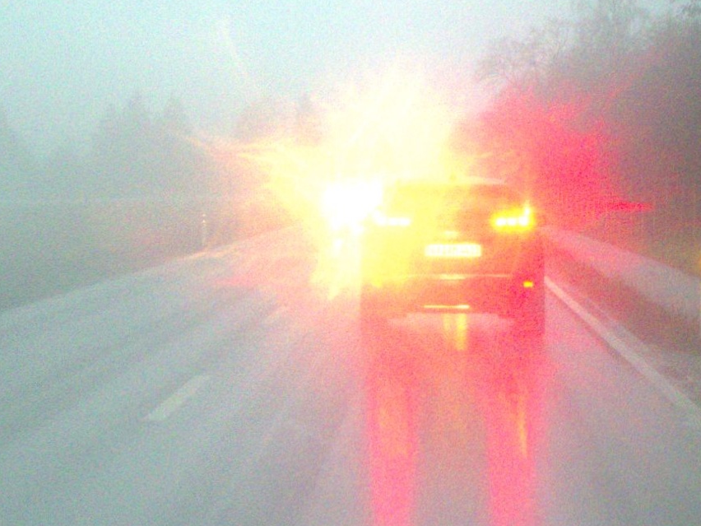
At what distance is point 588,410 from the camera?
1011 inches

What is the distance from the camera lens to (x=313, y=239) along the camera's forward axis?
25.5 m

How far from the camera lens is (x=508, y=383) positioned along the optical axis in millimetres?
25544

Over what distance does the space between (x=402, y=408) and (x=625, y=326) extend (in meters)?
2.16

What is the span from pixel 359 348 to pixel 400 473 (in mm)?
1183

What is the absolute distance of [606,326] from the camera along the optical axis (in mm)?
25331

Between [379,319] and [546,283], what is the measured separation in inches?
60.9

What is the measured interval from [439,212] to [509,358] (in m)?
1.45

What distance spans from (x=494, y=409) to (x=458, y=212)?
70.9 inches

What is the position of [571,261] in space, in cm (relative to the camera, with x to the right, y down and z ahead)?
(201, -2, 2557)

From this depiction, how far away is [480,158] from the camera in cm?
2551

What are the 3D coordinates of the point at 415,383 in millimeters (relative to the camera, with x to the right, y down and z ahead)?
(595, 1089, 25689)

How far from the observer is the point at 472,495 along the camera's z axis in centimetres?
2544

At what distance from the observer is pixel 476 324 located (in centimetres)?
2555

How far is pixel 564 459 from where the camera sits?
25586mm

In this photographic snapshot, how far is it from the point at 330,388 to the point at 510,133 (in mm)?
2806

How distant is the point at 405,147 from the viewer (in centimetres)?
2554

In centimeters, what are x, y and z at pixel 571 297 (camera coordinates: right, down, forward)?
(200, 31, 2553)
